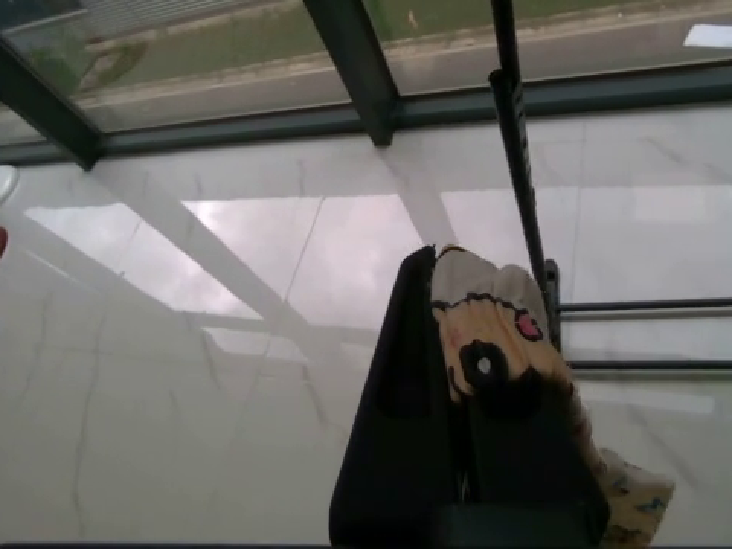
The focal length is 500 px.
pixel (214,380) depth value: 1.4 m
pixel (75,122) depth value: 2.2 m
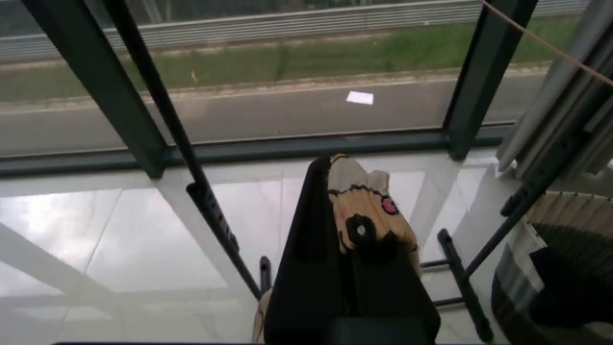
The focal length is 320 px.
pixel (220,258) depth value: 1.2 m
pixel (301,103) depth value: 1.4 m
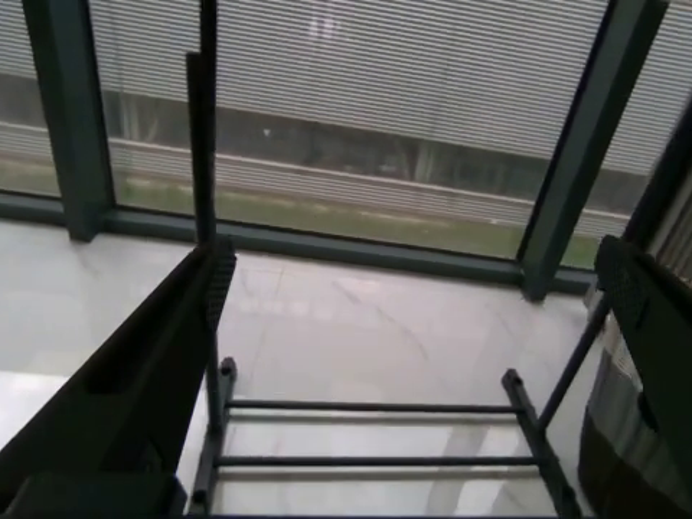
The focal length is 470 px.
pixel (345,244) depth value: 1.6 m
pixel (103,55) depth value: 1.4 m
